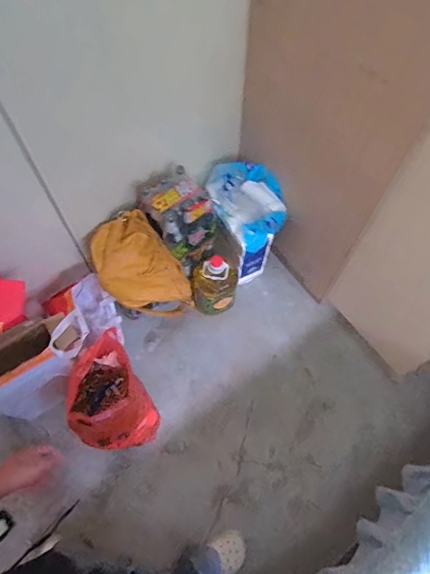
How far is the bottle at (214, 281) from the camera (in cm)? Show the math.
Opposite edges: (214, 255), (214, 314)
Real size: about 22.4 cm
Size in the image = 314 - 255 = 59 px
Focal length: about 390 px
Distance = focal length * real size / size in the image = 390 * 22.4 / 59 = 148.1 cm
